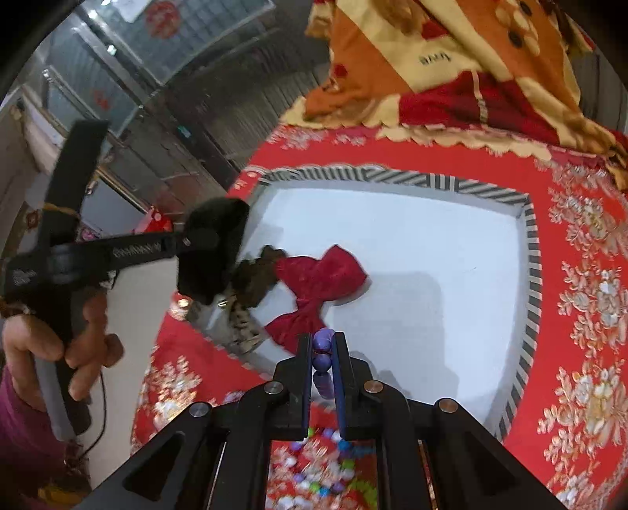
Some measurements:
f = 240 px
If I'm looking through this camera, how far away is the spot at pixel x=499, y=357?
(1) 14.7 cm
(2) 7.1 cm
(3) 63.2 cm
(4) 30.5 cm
1

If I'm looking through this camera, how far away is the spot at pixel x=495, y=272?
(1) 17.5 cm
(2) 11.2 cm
1

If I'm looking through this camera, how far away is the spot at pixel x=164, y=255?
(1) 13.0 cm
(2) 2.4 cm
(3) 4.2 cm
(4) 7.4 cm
1

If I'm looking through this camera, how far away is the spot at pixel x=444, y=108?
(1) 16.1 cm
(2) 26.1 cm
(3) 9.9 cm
2

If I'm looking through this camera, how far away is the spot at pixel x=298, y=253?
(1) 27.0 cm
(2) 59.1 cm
1

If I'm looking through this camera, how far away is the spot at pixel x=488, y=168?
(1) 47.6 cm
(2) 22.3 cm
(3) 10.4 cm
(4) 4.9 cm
2

